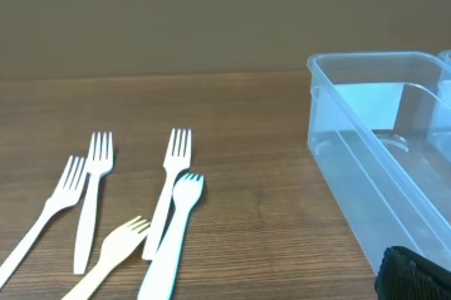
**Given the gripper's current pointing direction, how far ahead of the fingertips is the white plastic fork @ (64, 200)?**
235 mm

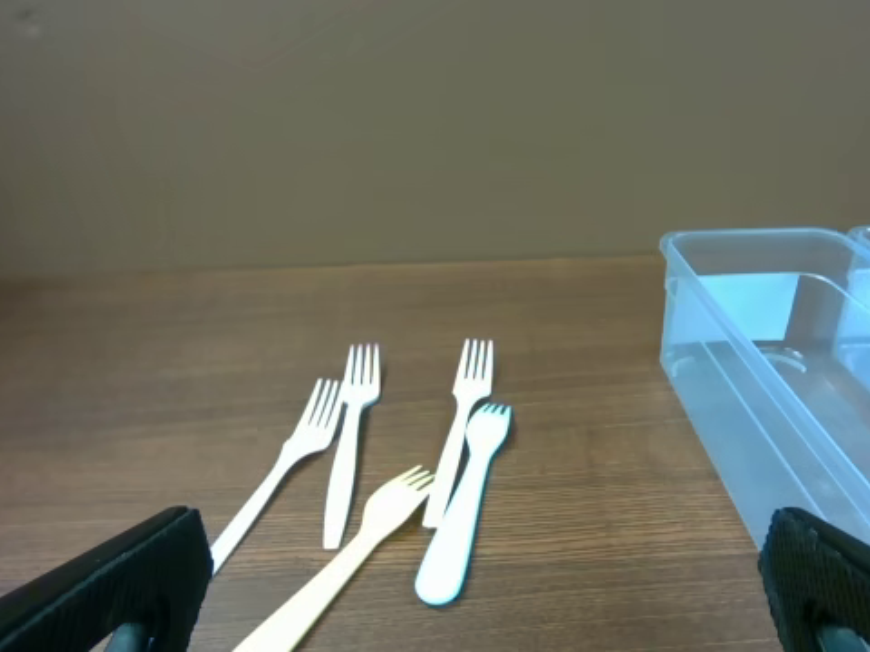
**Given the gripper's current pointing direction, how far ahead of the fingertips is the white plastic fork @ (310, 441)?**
236 mm

